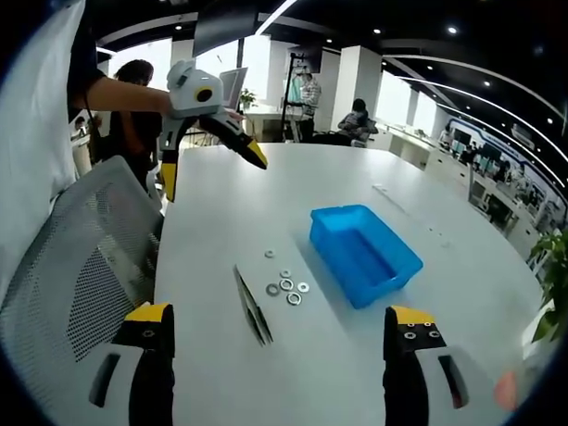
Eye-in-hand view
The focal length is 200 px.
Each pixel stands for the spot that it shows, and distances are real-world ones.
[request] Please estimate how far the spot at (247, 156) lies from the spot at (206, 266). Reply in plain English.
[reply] 0.178 meters or so.
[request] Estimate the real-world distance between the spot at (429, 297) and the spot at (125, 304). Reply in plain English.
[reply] 0.453 meters
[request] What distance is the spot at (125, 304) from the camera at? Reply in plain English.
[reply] 0.169 meters, roughly.
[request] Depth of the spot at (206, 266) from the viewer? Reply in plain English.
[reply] 0.260 meters from the camera.
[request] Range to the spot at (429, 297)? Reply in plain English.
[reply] It's about 0.238 meters away.
